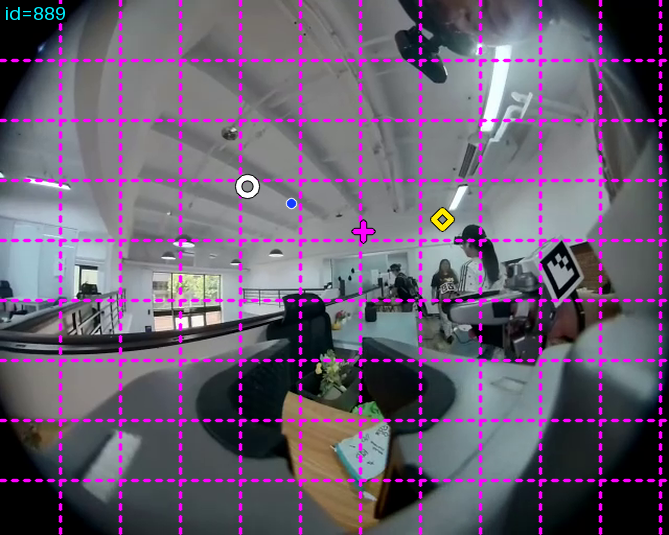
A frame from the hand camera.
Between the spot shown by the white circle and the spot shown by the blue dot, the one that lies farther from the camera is the spot shown by the blue dot.
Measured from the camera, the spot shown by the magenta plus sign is 18 feet away.
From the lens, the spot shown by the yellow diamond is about 14 feet away.
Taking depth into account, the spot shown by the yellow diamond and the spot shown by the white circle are 19 feet apart.
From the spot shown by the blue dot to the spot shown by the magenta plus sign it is 9 feet.
